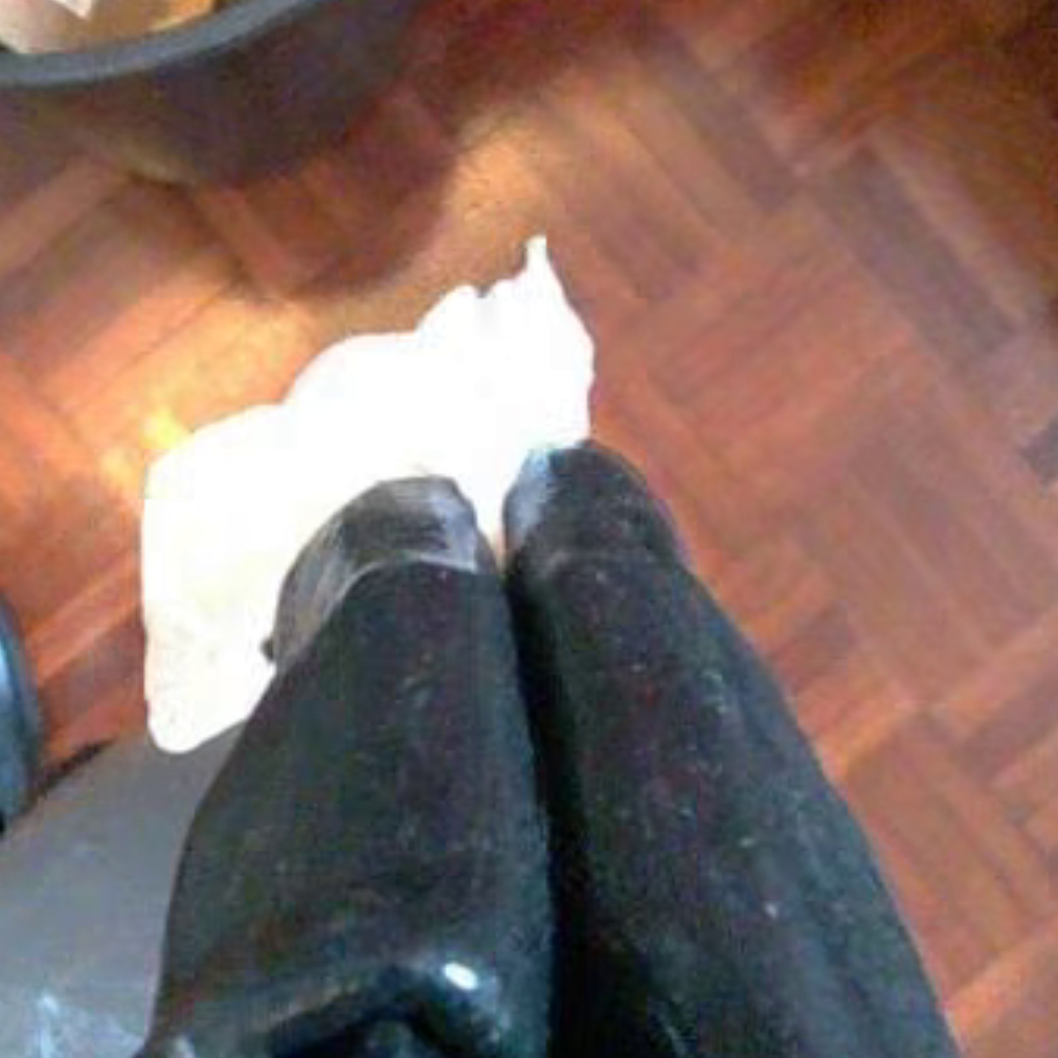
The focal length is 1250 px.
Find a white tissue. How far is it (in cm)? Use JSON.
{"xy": [463, 394], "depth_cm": 10.9}
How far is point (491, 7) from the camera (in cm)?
63.9
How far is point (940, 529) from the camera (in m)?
0.644
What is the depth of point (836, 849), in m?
0.060
